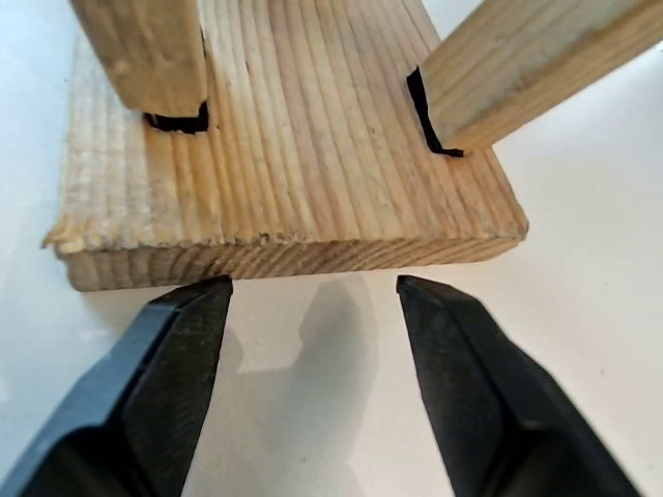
Point x=595, y=441 is it farther from camera than point x=253, y=389?
No

Tell me the distance from the viewpoint to point x=50, y=335. A rough figure will do.
Estimated at 87 mm.

Tell me how far it is between point x=103, y=182 and point x=253, y=389. A rough figure will do.
About 72 mm.

